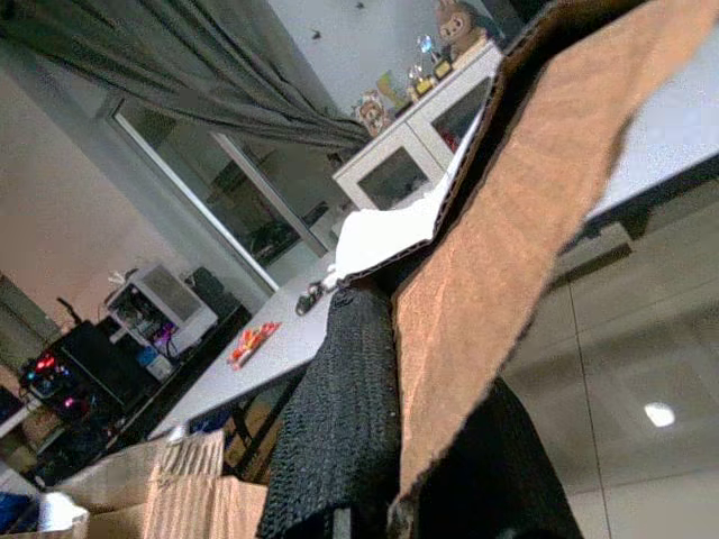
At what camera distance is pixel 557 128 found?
68mm

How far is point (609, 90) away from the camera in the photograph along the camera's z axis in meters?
0.061

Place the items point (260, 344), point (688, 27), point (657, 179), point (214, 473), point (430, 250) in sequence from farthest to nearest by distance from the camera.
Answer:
point (260, 344) > point (657, 179) > point (214, 473) > point (430, 250) > point (688, 27)

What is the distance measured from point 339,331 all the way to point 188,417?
1047 mm

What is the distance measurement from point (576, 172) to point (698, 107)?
590 mm

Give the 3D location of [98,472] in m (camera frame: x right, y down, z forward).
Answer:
(-0.118, 0.094, 0.205)

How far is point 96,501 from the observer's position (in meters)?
0.195

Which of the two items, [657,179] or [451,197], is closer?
[451,197]

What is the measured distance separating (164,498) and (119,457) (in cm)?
3.7

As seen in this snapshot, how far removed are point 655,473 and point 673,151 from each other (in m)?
0.811

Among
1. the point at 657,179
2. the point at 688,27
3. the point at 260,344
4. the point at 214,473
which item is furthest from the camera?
the point at 260,344

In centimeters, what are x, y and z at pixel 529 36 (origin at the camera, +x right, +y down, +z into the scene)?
(2.7, -3.6, 7.1)

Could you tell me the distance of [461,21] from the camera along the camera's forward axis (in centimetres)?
162.3

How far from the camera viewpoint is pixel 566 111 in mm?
68

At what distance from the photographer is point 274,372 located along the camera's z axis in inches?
33.40

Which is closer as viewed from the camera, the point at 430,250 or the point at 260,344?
the point at 430,250

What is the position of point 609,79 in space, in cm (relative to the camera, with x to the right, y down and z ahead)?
(3.4, -2.5, 6.2)

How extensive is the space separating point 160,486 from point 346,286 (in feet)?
0.497

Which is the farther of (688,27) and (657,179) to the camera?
(657,179)

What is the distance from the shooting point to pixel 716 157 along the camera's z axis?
41.7 centimetres

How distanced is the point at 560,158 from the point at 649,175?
481 mm

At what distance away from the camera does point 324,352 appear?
0.073 metres

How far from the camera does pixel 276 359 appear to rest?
897mm
